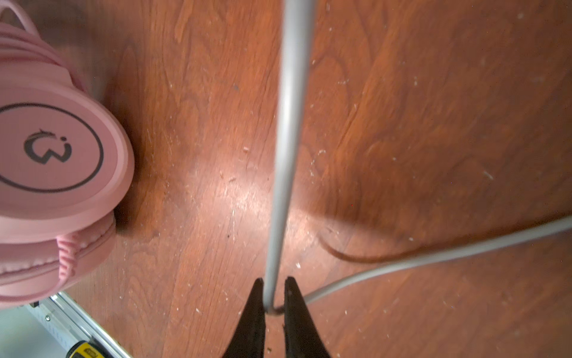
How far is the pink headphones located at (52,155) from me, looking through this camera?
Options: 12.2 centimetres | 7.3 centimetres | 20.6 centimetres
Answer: 12.2 centimetres
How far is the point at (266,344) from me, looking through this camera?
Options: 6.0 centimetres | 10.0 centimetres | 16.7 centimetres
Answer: 16.7 centimetres
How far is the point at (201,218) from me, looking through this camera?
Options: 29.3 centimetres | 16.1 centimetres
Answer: 16.1 centimetres
